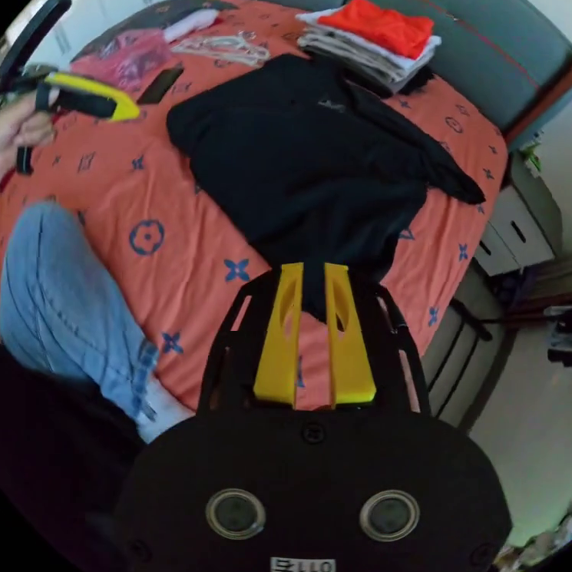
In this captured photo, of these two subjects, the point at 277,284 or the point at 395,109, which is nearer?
the point at 277,284

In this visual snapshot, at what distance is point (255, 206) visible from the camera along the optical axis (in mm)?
326

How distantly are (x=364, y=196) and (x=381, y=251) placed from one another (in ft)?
0.328

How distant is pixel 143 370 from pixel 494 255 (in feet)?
4.602

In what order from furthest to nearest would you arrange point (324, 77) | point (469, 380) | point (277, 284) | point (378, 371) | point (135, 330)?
1. point (469, 380)
2. point (324, 77)
3. point (135, 330)
4. point (277, 284)
5. point (378, 371)

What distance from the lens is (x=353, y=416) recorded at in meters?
0.050

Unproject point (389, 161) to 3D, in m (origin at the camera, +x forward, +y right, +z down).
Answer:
(0.357, 0.208, -0.250)

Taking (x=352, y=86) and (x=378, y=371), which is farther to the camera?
(x=352, y=86)

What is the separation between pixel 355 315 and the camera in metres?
0.083

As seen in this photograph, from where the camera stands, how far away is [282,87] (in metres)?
0.364

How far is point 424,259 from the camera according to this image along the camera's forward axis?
34.9 cm

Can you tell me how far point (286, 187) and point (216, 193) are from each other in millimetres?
119

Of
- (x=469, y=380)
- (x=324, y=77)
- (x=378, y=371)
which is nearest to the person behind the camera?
(x=378, y=371)

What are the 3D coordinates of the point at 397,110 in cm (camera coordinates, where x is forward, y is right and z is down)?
(40.9, 29.4, -47.0)

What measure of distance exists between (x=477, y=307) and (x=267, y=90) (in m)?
1.414

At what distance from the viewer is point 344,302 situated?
0.091 m

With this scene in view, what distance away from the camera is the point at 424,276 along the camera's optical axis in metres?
0.346

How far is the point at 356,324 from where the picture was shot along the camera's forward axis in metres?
0.080

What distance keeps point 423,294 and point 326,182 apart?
0.265m

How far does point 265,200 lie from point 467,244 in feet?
1.460

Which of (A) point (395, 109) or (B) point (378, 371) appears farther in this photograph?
(A) point (395, 109)

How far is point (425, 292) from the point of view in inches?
13.52

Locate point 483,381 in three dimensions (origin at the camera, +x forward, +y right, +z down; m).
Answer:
(0.896, 1.172, 0.631)
